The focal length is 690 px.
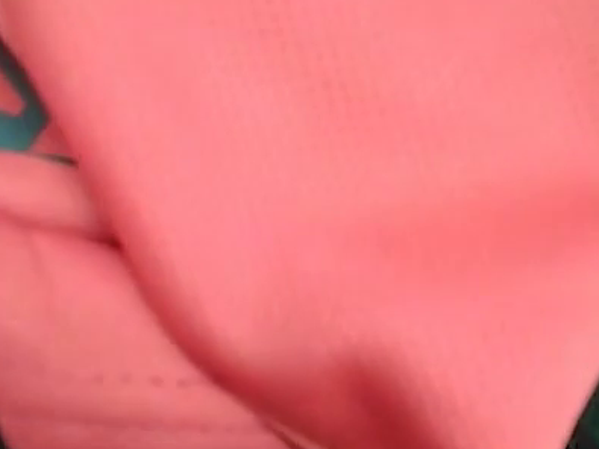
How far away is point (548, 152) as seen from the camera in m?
0.104

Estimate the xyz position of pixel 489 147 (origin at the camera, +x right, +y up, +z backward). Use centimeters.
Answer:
(2.8, 1.1, -10.2)

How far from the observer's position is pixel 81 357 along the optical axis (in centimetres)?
9.0

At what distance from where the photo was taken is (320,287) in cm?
9.1

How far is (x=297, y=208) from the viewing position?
94 millimetres

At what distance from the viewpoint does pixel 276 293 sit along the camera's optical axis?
0.295 feet

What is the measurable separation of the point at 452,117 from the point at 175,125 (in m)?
0.040

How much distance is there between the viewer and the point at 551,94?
4.15 inches

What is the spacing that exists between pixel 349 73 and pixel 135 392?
0.172 feet

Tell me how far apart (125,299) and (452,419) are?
0.149 ft

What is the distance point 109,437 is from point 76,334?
1.4cm

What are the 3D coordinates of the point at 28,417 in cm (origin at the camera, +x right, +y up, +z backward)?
(-3.5, -2.5, -8.9)

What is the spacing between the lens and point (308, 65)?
9.7 centimetres

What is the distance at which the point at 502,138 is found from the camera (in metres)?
0.102

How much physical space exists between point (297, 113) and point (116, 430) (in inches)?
1.93

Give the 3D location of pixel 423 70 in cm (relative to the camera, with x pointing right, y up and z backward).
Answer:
(1.8, 2.2, -10.1)

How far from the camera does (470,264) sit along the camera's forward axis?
96 millimetres

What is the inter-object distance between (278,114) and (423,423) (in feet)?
0.149
